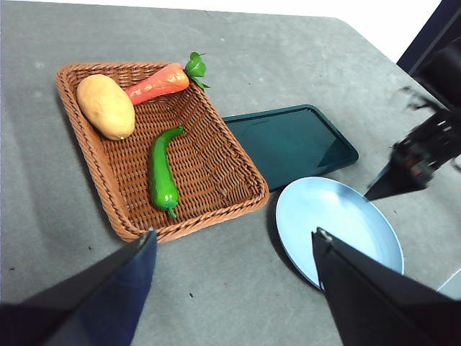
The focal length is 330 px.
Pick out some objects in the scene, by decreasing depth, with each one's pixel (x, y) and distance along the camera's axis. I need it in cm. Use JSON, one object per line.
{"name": "dark green tray", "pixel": [286, 145], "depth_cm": 58.6}
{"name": "light blue plate", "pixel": [307, 204], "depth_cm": 51.3}
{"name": "orange carrot", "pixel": [171, 78], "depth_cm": 48.8}
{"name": "brown wicker basket", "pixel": [217, 181], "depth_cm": 46.2}
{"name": "yellow potato", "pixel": [101, 100], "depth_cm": 41.0}
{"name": "green chili pepper", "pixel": [164, 194], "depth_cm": 38.8}

